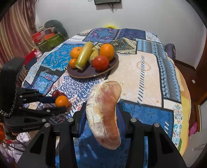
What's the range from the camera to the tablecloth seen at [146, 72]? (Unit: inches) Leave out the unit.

8.9

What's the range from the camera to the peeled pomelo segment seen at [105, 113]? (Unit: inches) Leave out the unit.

4.0

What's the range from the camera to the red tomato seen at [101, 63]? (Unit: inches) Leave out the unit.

8.6

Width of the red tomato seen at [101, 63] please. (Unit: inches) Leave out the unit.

2.0

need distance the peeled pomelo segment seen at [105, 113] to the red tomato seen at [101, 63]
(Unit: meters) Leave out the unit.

0.155

